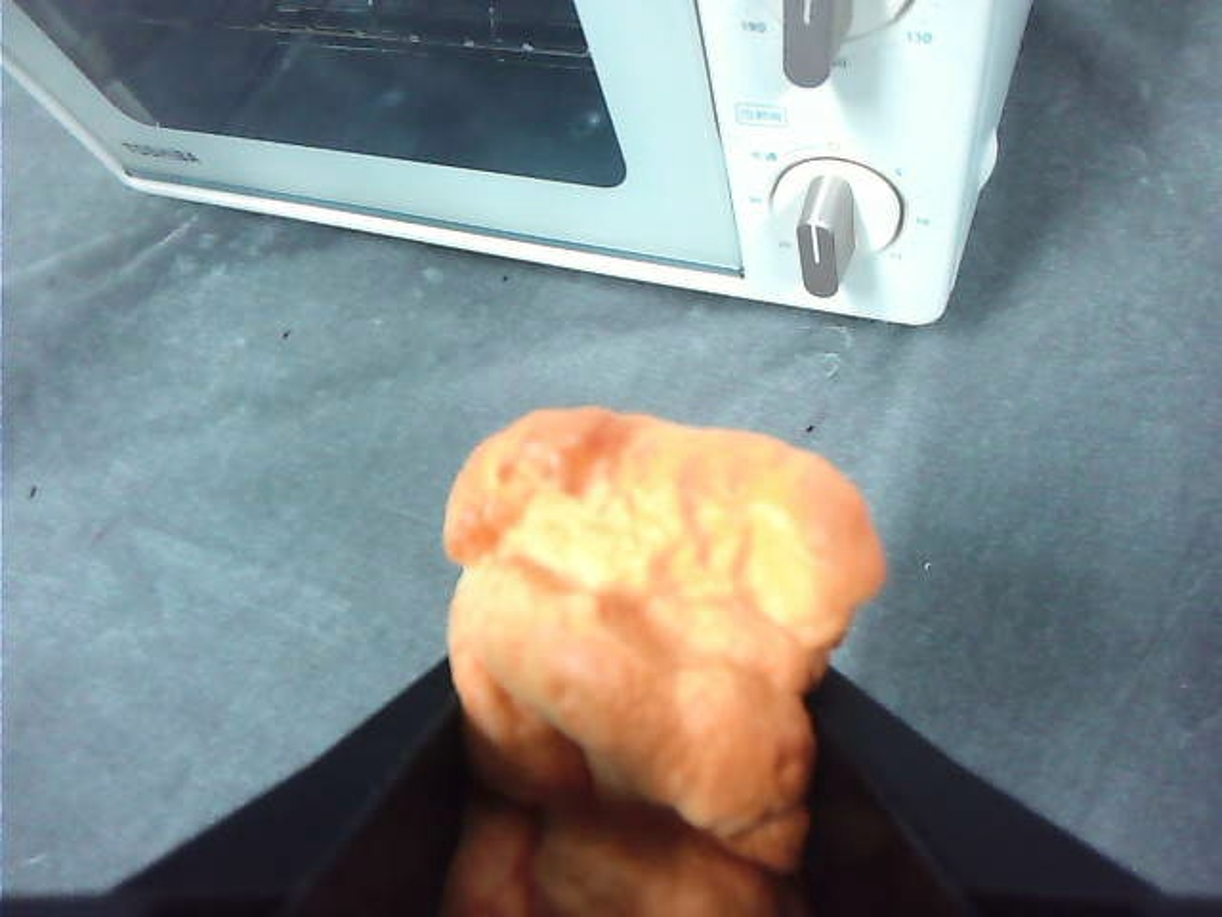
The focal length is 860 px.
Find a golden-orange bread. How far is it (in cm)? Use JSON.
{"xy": [659, 595], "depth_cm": 8.7}
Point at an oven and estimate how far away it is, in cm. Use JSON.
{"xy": [478, 113], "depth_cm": 38.4}
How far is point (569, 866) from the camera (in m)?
0.086
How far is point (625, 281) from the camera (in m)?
0.348
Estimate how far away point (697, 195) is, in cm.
26.0
